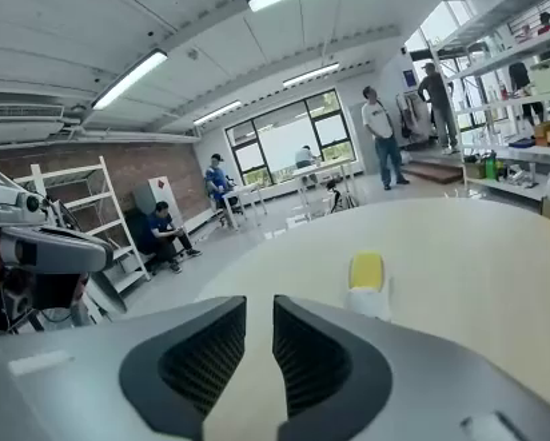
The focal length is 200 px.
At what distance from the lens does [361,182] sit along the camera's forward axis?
4.50 meters

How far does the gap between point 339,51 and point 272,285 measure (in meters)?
4.33

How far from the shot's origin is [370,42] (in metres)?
2.81

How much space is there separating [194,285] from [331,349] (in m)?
2.63

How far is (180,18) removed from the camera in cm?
139.7

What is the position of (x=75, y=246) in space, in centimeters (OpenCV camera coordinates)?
(-18.7, 2.9, 14.1)

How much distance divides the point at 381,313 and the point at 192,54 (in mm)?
3282

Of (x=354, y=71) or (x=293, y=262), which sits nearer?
(x=293, y=262)

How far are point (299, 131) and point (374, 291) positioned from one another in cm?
521.2

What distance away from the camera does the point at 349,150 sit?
5067 millimetres

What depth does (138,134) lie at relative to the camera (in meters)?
3.33

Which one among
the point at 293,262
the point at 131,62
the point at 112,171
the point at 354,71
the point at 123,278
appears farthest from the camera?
the point at 354,71

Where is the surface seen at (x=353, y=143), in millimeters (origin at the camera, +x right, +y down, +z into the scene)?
(2100, -2000, 4989)

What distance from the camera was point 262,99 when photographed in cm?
476.9

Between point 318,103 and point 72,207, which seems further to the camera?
point 318,103

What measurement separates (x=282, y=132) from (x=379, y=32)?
317.6 cm

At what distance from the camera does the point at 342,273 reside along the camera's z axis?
507 millimetres

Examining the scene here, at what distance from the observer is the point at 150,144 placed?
4092 mm

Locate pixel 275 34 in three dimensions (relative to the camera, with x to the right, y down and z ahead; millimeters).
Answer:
(61, -2731, 2281)

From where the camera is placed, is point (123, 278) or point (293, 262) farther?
point (123, 278)

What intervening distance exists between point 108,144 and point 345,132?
552.4cm

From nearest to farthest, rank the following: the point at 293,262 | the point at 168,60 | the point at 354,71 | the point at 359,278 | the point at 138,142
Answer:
the point at 359,278, the point at 293,262, the point at 168,60, the point at 138,142, the point at 354,71

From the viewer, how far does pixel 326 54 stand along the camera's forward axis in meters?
3.05
